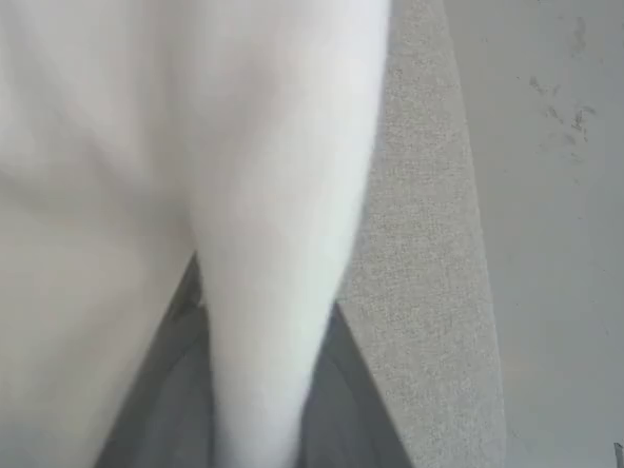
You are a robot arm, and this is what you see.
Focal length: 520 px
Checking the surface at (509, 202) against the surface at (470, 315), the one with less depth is the surface at (470, 315).
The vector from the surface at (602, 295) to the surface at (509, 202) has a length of 245 mm.
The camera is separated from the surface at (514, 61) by 912 mm.
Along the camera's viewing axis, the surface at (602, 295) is 933 mm out.
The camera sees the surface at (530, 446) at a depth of 784 mm.
